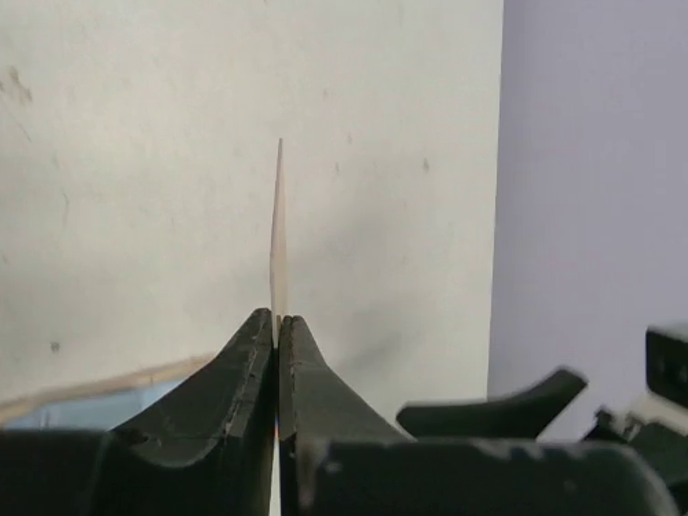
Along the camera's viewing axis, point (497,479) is 32 mm out.
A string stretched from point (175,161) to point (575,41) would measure 546 mm.
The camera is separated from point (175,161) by 343 mm.
